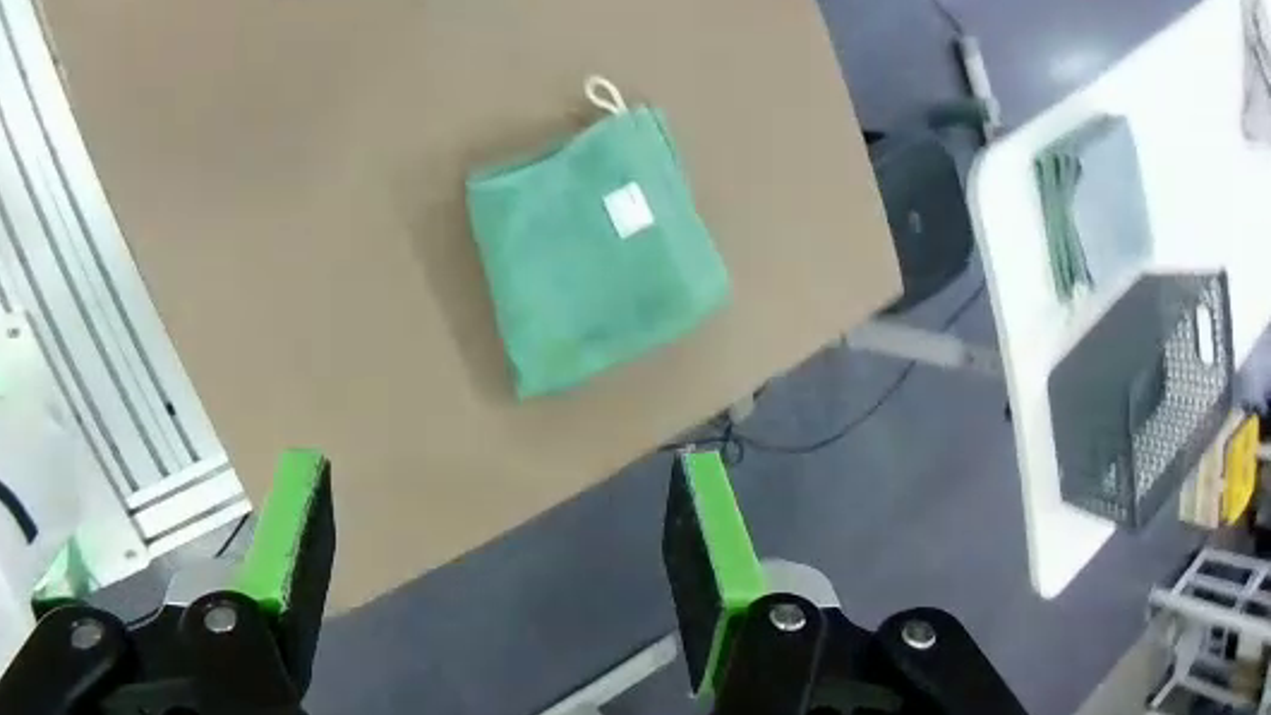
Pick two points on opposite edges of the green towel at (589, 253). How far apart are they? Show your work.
True size ≈ 16.0 cm
Edge pixels: (549, 154), (632, 356)
Apparent size = √((632 - 549)² + (356 - 154)²) = 218 px
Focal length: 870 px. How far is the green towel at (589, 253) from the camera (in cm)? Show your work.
Depth = focal length · true size / apparent size = 870 · 16.0 / 218 = 63.9 cm
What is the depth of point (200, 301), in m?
0.562
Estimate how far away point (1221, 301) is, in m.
0.870
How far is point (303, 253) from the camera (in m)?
0.585
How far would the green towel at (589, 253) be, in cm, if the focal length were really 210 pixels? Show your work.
Depth = focal length · true size / apparent size = 210 · 16.0 / 218 = 15.4 cm
